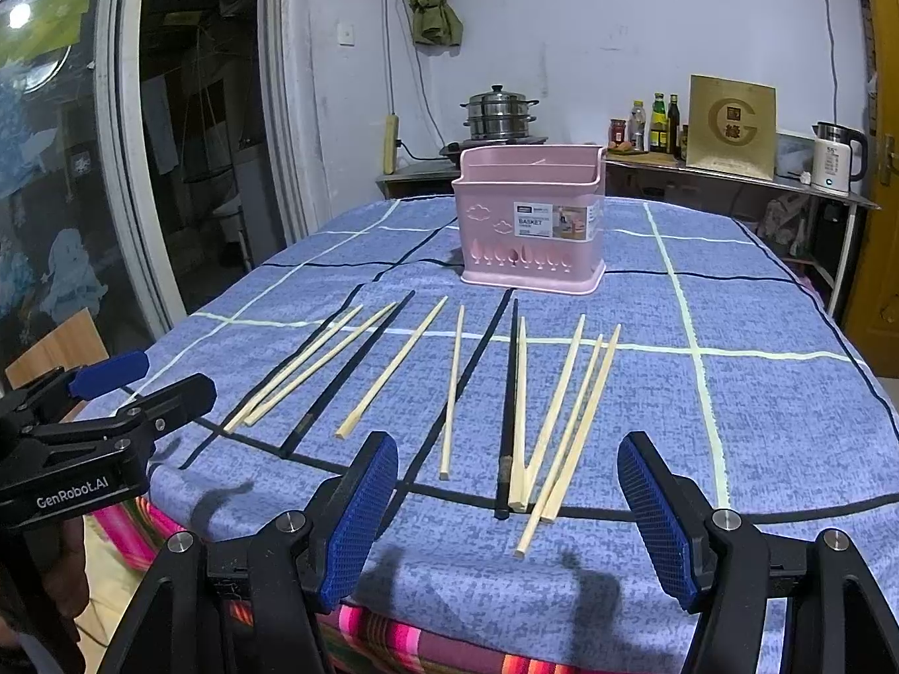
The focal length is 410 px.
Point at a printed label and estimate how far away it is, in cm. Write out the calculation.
Position in the image: (534, 219)
Opposite edges: (514, 219), (596, 224)
Size in pixels = sqrt((596 - 514)^2 + (224 - 219)^2) = 82 px
Real size: about 7.9 cm
Depth = focal length * real size / size in pixels = 410 * 7.9 / 82 = 39.5 cm
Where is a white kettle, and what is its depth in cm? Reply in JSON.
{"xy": [832, 153], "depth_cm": 87.9}
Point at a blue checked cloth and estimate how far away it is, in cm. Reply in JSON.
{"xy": [747, 389], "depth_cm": 25.2}
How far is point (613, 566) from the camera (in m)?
0.156
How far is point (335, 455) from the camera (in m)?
0.227
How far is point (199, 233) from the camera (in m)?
2.715
